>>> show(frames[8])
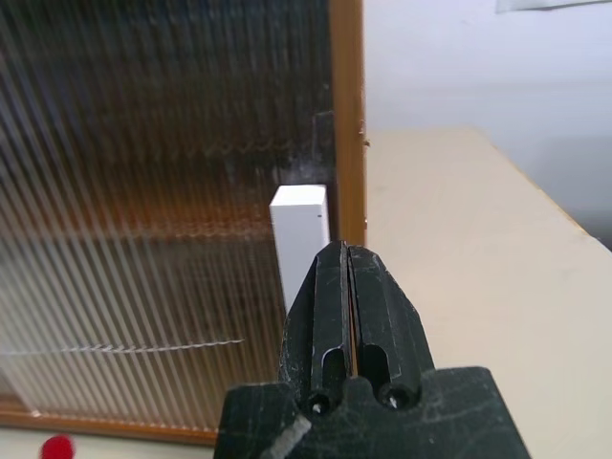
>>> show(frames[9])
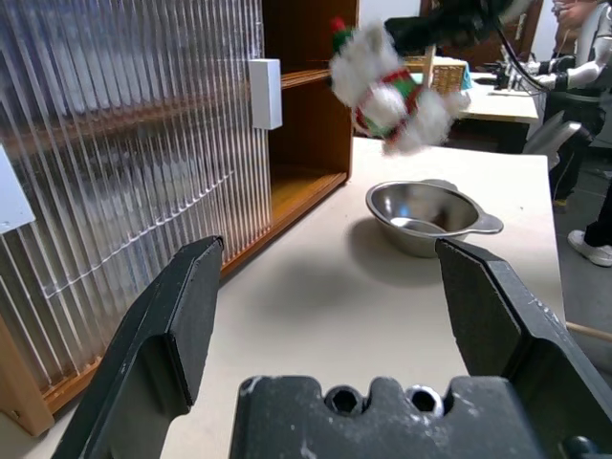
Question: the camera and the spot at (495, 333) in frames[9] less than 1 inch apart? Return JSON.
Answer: {"answer": false}

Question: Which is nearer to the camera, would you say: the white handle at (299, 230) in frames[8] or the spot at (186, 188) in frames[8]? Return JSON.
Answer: {"answer": "white handle at (299, 230) in frames[8]"}

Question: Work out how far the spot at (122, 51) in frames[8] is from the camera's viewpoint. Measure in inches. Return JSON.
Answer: {"answer_in": 5.3}

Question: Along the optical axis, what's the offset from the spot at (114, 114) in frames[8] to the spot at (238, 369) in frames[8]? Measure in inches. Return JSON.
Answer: {"answer_in": 2.2}

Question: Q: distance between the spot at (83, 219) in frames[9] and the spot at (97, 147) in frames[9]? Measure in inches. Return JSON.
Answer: {"answer_in": 1.7}

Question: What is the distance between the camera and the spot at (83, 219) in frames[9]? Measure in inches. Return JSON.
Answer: {"answer_in": 9.0}

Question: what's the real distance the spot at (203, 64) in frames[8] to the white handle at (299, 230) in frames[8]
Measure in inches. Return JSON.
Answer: {"answer_in": 2.7}

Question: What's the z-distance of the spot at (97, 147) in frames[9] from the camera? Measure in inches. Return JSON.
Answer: {"answer_in": 8.9}

